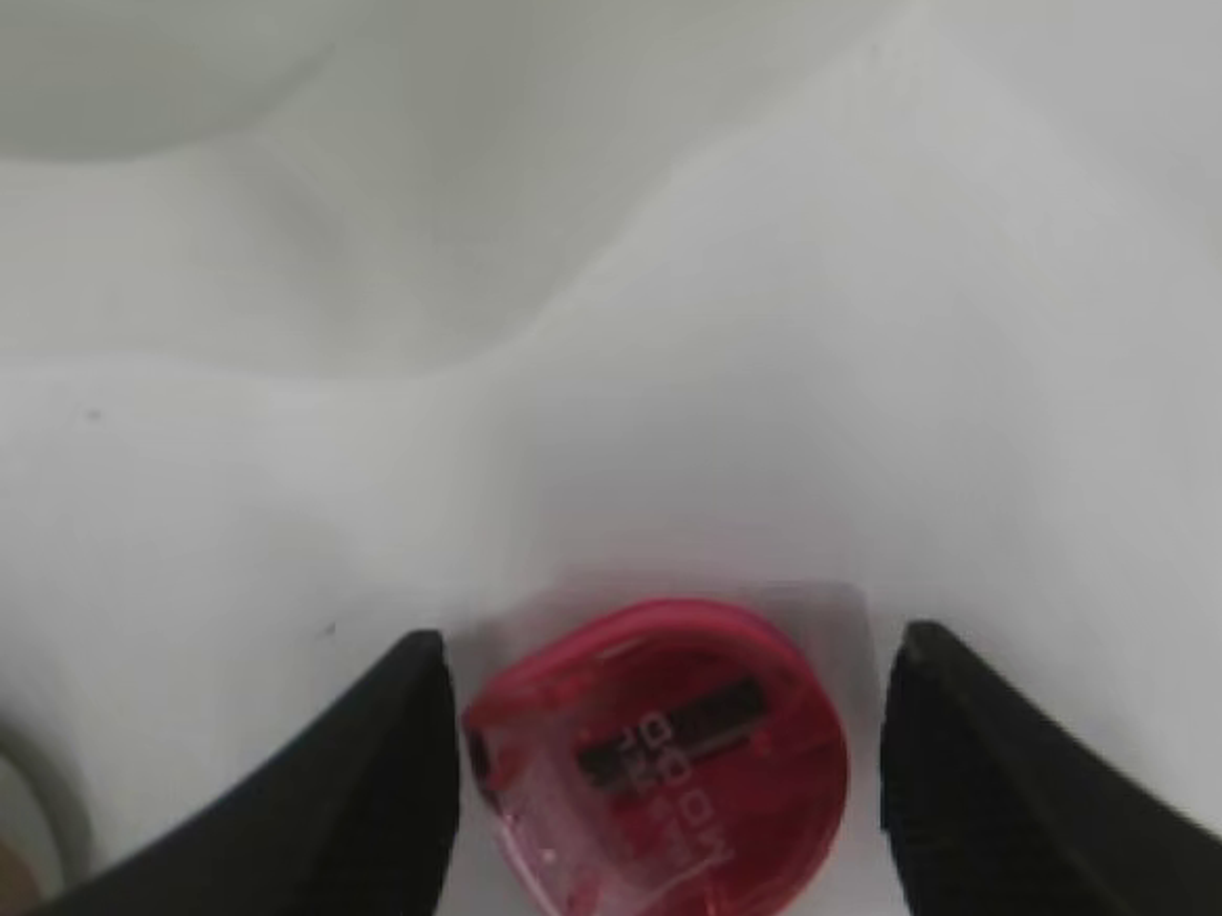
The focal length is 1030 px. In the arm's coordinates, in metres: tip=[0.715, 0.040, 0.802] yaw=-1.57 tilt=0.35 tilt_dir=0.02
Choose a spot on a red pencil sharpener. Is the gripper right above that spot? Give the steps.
Red pencil sharpener: at (655, 778)
Spot straight below the gripper: (664, 656)
Gap right in the picture ≈ -0.001 m
Gap up in the picture ≈ -0.011 m
Picture right, in the arm's axes = (cos(yaw), sin(yaw)) = (cos(-1.57), sin(-1.57)) = (0.001, -1.000)
Picture up, in the arm's axes = (-sin(yaw), cos(yaw)) = (1.000, 0.001)
Move = gap right × picture right + gap up × picture up = -0.001 × (0.001, -1.000) + (-0.011) × (1.000, 0.001) = (-0.011, 0.001) m
Goal = tip + move = (0.715, 0.040) + (-0.011, 0.001) = (0.704, 0.041) m
Distance to move = √((-0.011)² + 0.001²) = 0.011 m
Lined up (within 0.02 m)? 0.011 < 0.02, so yes
